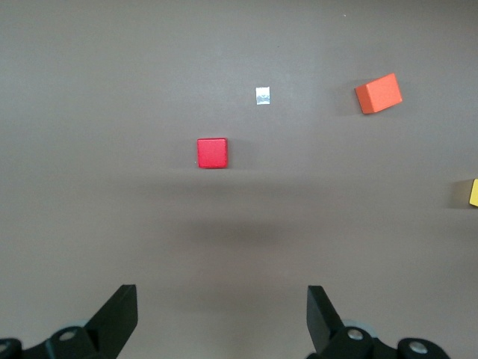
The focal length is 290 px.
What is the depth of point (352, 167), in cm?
54.2
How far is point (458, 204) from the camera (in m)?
0.553
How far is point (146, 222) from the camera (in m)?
0.563
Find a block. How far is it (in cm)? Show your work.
Pixel: (381, 93)
Edge pixels: (373, 80), (385, 108)
Apparent size = √((385 - 373)² + (108 - 80)²) = 30 px
True size ≈ 5.0 cm
Depth = focal length × true size / apparent size = 290 × 5.0 / 30 = 48.3 cm
